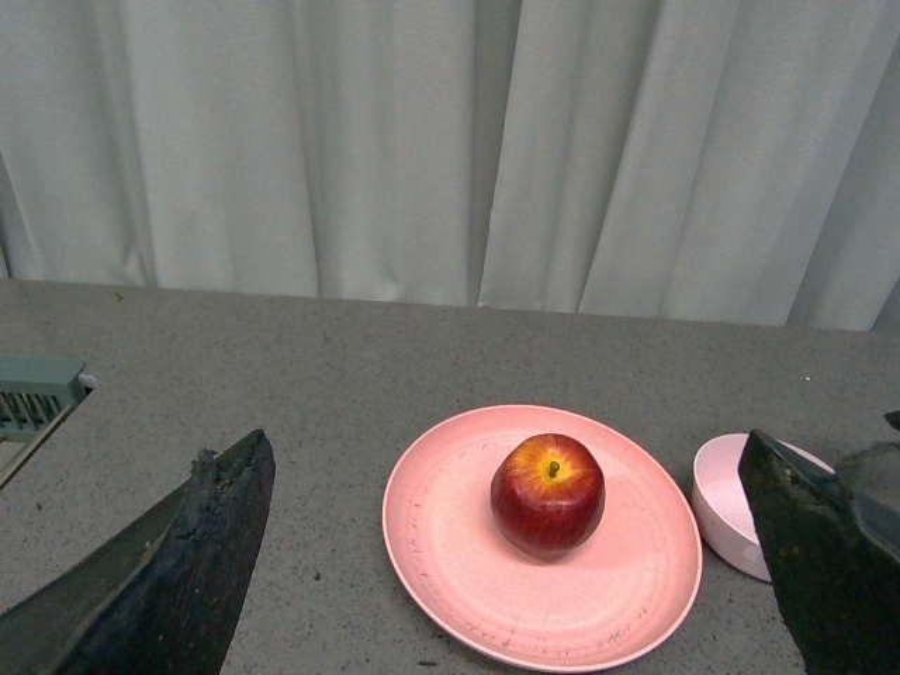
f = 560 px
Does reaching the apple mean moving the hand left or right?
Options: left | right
right
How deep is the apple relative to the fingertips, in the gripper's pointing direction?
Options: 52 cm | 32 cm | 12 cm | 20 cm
20 cm
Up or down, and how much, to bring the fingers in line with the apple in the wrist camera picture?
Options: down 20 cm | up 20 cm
down 20 cm
